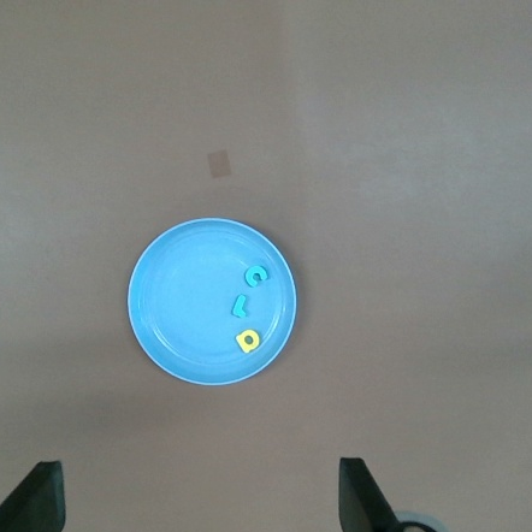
- the bright blue plate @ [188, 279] L/R of the fingertips: left
- forward distance from the fingertips along the gripper's pointing direction to the bright blue plate (mm): 402
- vertical error from the gripper's centerline to the bright blue plate, wrist view (mm): 44 up
